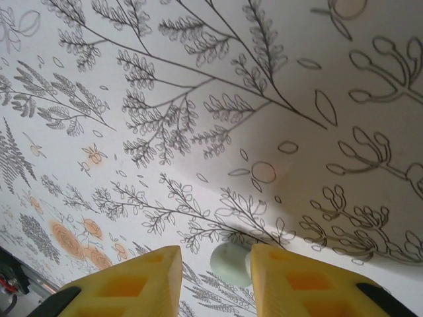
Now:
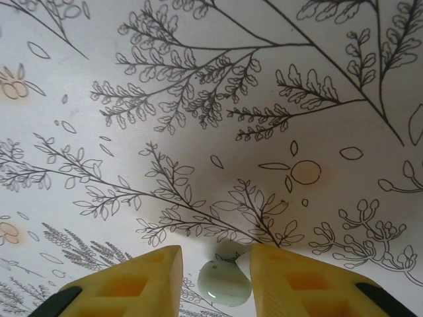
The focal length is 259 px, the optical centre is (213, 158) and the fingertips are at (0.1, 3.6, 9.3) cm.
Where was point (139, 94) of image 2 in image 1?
[144, 143]
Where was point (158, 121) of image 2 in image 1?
[159, 157]
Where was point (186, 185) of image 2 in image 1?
[192, 200]
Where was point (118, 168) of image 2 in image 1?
[153, 194]
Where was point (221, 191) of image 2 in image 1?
[215, 200]
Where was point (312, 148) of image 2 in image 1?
[256, 151]
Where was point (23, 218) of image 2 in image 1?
[123, 240]
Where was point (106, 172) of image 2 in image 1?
[148, 199]
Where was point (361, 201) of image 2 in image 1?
[324, 189]
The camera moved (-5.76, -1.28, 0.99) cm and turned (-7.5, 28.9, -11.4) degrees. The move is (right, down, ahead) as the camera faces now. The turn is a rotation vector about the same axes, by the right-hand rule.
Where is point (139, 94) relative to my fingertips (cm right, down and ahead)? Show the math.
Match in image 1: (144, 143)
Lens distortion: small
Without the rotation = (144, 143) rotated by (7.5, -28.9, 11.4) degrees = (-28, 62)
Disparity in x = -28 - 139 = -167 px
Pixels from centre = -28 - 213 = -241 px
Depth = (focal length * move right - pixels from centre * move ahead) / disparity = (259 * (-5.76) - (-241) * 0.99) / (-167) = (-1491.84 - (-238.59)) / (-167) = -1253.25 / (-167) = 7.5 cm
Right of the camera = (x - centre x) * depth / focal length = (139 - 213) * 7.5 / 259 = -2.1 cm
Down from the camera = (y - centre y) * depth / focal length = (94 - 158) * 7.5 / 259 = -1.9 cm
From the fingertips = (right, down, depth) - fingertips = (-2.1, -1.9, 7.5) - (0.1, 3.6, 9.3) = (-2.2, -5.5, -1.8) cm
Between the fingers? no
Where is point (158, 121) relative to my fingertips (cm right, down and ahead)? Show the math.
Match in image 1: (159, 157)
Lens distortion: small
Without the rotation = (159, 157) rotated by (7.5, -28.9, 11.4) degrees = (-5, 87)
Disparity in x = -5 - 158 = -163 px
Pixels from centre = -5 - 213 = -218 px
Depth = (focal length * move right - pixels from centre * move ahead) / disparity = (259 * (-5.76) - (-218) * 0.99) / (-163) = (-1491.84 - (-215.82)) / (-163) = -1276.02 / (-163) = 7.8 cm
Right of the camera = (x - centre x) * depth / focal length = (158 - 213) * 7.8 / 259 = -1.7 cm
Down from the camera = (y - centre y) * depth / focal length = (121 - 158) * 7.8 / 259 = -1.1 cm
From the fingertips = (right, down, depth) - fingertips = (-1.7, -1.1, 7.8) - (0.1, 3.6, 9.3) = (-1.8, -4.7, -1.5) cm
Between the fingers? no
